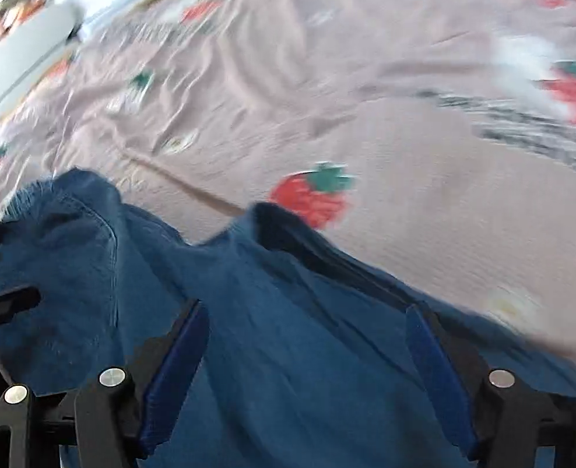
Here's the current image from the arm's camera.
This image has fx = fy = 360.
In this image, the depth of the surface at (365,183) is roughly 24.3 centimetres.
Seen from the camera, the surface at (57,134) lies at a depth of 40.2 centimetres.
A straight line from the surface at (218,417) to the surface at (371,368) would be 7.8 centimetres long.
